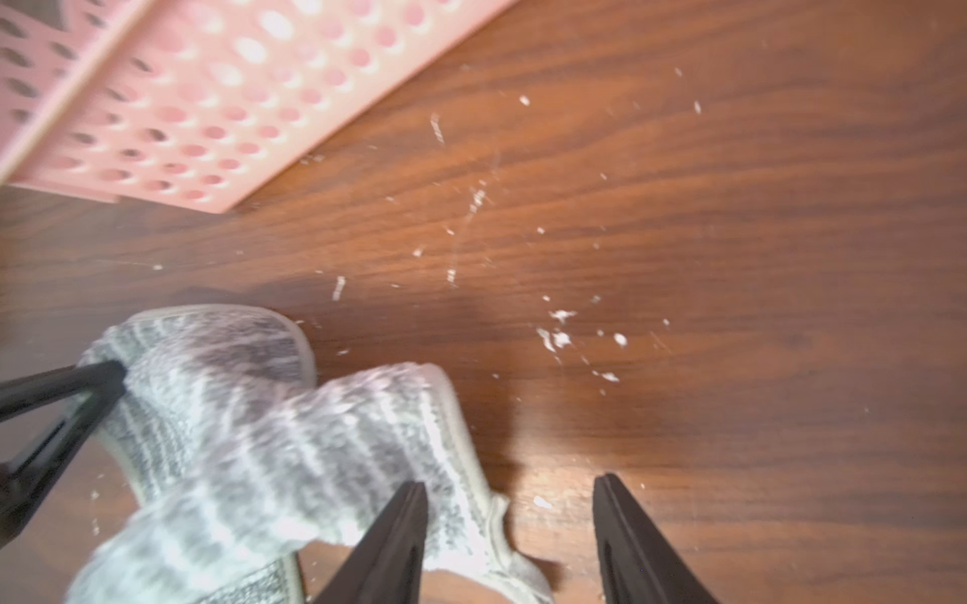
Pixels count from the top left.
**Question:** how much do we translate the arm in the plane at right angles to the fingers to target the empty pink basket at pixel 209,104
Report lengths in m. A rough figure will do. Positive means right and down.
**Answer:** (-0.12, -0.09)

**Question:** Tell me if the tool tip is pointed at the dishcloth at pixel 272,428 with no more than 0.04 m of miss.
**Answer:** no

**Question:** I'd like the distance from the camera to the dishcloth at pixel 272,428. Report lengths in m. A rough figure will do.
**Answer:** 0.13

